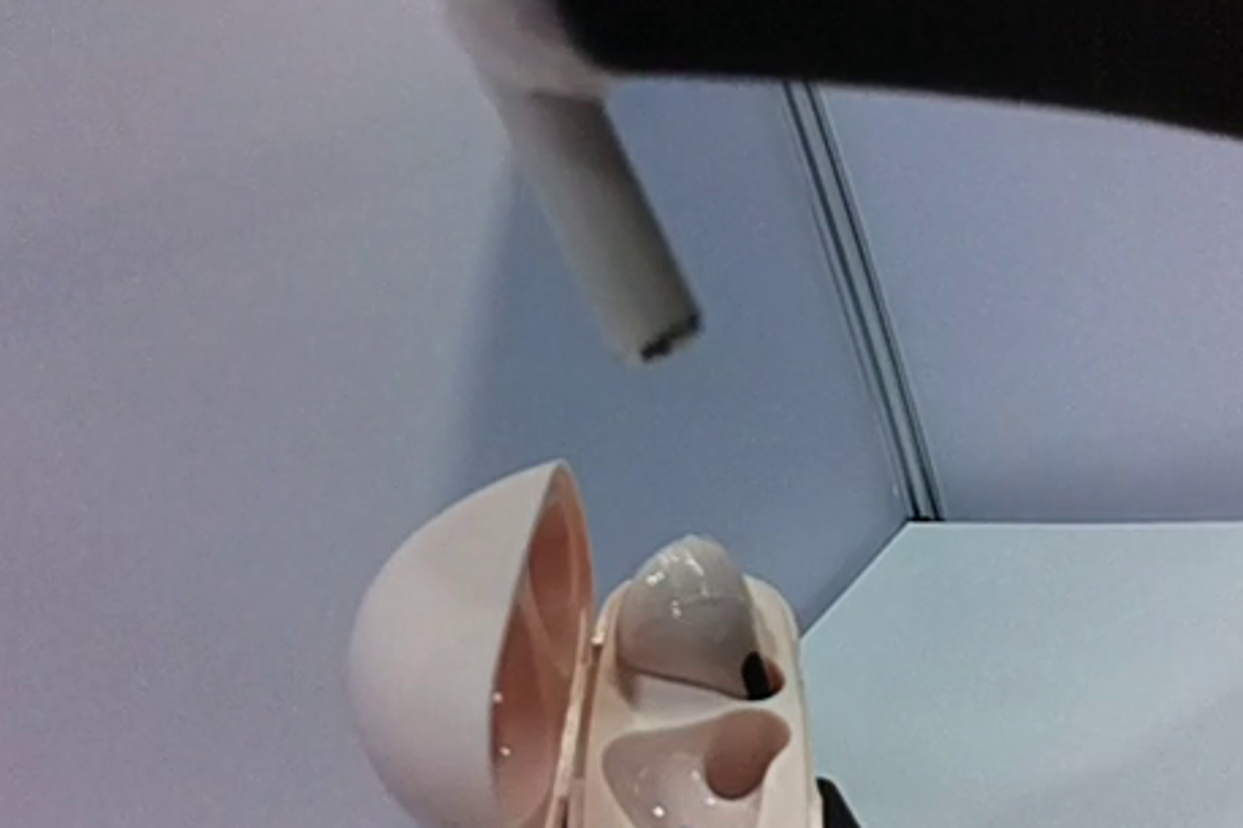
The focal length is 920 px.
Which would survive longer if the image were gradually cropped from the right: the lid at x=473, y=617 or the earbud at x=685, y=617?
the lid
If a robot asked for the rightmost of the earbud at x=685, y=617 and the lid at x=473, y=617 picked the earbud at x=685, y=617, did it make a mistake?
no
